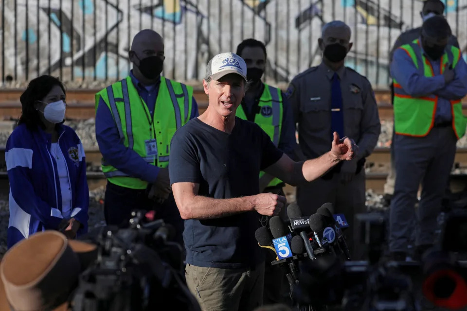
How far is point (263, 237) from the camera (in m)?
8.602
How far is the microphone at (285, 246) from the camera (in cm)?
835.9
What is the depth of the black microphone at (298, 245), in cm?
826.6
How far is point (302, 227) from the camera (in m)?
8.430
